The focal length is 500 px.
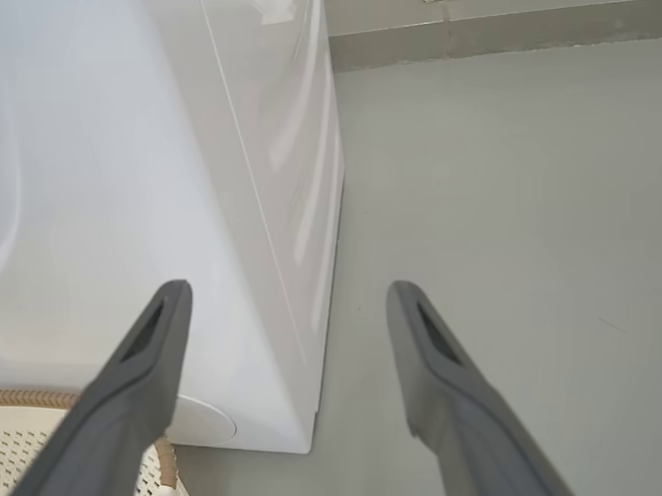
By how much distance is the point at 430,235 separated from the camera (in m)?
0.657

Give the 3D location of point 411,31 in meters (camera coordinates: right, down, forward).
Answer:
(0.151, -0.418, 0.973)

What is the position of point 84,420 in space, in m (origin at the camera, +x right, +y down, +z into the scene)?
(-0.036, 0.025, 0.068)

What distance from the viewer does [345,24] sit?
1.024 meters

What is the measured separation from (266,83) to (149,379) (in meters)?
0.268

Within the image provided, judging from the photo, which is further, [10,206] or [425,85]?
[425,85]

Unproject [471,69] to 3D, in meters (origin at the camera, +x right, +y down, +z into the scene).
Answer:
(0.258, -0.333, 0.955)

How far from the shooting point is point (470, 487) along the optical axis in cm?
6.8

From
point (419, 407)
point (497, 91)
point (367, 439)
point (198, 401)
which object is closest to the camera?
point (419, 407)

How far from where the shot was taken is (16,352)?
349 millimetres

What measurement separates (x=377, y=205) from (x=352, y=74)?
420mm

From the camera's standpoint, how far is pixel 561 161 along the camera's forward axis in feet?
2.394

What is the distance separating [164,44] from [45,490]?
0.536ft

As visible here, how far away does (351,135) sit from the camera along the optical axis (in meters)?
0.854

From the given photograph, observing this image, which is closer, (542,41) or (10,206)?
(10,206)

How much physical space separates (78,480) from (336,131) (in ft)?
2.118

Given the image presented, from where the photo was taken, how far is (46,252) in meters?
0.263

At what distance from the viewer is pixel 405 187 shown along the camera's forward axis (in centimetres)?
73.4

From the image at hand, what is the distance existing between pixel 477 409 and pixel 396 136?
2.586ft

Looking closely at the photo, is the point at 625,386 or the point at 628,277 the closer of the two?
the point at 625,386

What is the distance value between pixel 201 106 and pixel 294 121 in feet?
0.656

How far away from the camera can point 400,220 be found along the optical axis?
0.684m

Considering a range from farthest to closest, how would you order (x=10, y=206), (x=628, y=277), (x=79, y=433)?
(x=628, y=277), (x=10, y=206), (x=79, y=433)
